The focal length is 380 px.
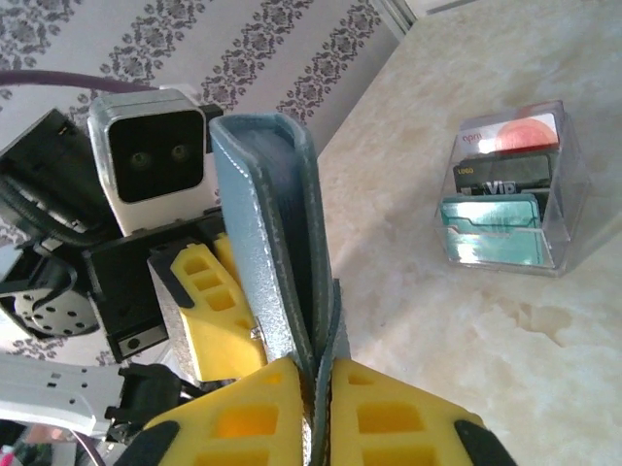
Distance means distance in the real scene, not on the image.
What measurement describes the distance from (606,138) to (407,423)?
38.0 centimetres

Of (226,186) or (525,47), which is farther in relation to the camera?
(525,47)

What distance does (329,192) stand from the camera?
0.634 meters

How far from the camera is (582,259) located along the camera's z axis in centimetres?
29.6

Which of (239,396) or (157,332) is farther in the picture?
(157,332)

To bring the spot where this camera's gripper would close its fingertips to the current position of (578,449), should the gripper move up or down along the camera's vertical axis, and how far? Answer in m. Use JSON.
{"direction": "down", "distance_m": 0.099}

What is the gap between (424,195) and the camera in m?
0.467

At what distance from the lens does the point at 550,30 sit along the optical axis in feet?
1.502

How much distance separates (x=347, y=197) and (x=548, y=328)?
1.147 feet

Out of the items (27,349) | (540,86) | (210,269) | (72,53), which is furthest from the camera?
(27,349)

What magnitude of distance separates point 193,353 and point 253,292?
0.053 m

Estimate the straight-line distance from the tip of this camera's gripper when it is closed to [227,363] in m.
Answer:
0.063

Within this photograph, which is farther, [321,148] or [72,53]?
[321,148]

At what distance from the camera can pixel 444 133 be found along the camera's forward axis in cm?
49.9

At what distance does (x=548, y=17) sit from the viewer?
1.549 feet

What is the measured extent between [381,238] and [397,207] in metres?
0.047

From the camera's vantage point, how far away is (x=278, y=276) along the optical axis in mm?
85

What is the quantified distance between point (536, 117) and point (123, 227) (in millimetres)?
308

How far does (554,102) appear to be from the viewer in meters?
0.297

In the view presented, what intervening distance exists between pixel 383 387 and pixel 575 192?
12.53 inches

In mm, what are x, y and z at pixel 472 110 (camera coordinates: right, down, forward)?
(206, -162, 484)

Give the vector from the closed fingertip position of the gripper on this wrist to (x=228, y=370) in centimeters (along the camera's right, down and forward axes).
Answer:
(-3.2, 1.6, 5.3)

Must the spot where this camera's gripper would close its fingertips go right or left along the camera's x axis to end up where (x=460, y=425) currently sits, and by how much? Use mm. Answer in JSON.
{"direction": "right", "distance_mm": 24}

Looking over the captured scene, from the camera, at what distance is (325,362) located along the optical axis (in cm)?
8.4

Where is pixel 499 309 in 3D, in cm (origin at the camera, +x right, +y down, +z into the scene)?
(16.0, 6.2, 32.4)

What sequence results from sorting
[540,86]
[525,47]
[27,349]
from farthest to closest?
[27,349] > [525,47] > [540,86]

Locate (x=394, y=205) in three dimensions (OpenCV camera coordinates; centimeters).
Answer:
(10.8, -4.1, 49.8)
